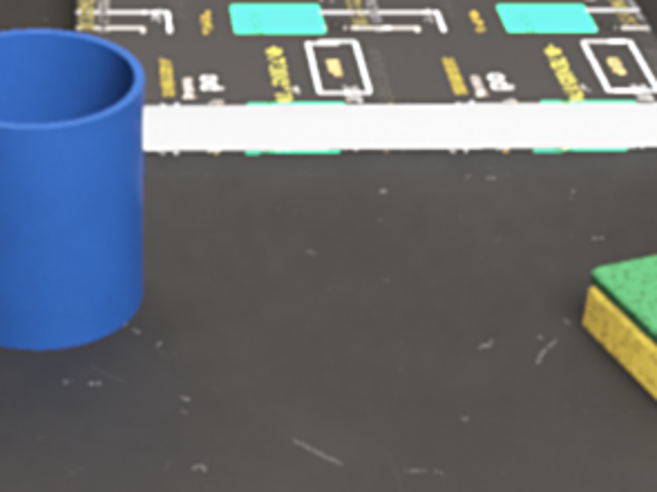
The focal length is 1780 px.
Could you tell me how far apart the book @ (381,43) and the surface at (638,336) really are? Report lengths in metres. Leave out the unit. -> 0.218
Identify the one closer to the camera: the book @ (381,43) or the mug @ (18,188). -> mug
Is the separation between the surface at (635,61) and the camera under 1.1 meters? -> Yep.
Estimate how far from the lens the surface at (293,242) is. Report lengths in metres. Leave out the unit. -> 0.668
